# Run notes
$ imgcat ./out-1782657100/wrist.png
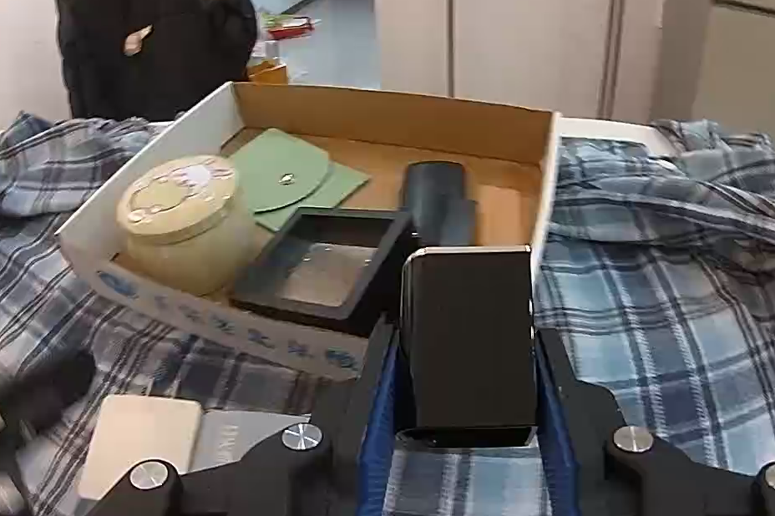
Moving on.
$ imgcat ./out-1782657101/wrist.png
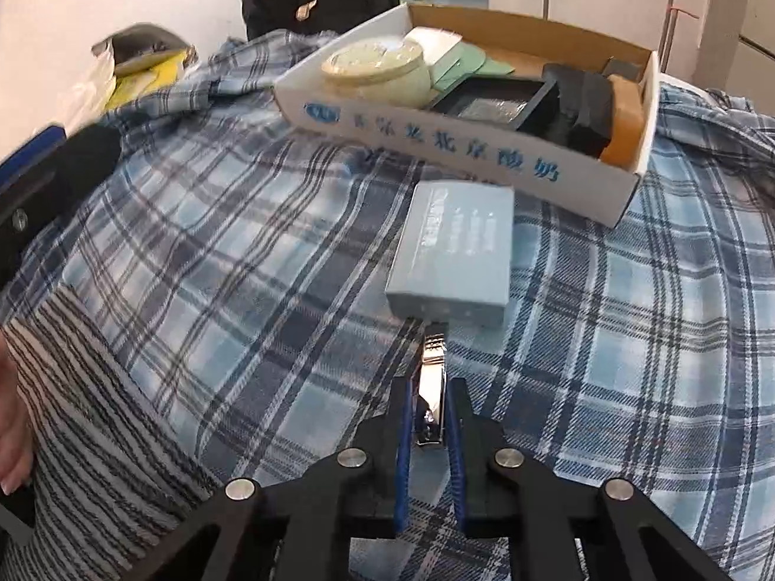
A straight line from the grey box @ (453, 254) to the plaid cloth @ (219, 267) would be 13.1 cm long.
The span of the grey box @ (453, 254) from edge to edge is 4.7 cm.
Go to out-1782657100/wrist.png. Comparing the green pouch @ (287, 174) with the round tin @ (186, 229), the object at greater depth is the green pouch.
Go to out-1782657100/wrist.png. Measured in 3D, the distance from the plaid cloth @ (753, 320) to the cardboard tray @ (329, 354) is 20.2 cm.
